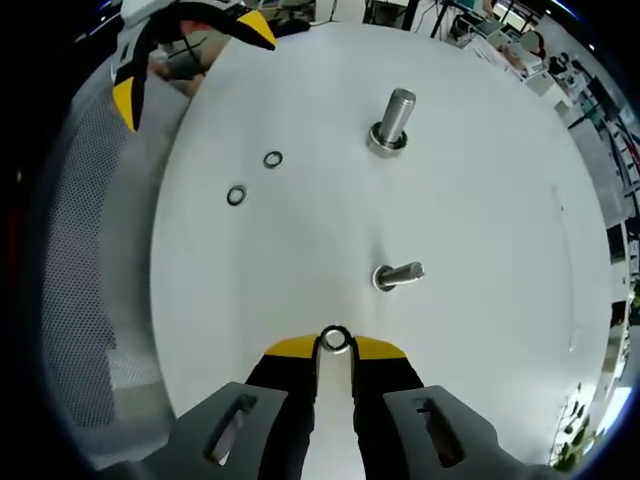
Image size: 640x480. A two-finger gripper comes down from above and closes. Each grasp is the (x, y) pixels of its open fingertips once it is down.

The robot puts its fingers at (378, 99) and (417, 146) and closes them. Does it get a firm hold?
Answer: Yes

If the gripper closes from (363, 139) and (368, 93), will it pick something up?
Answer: No

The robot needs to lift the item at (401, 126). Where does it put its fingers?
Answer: [[370, 112], [417, 132]]

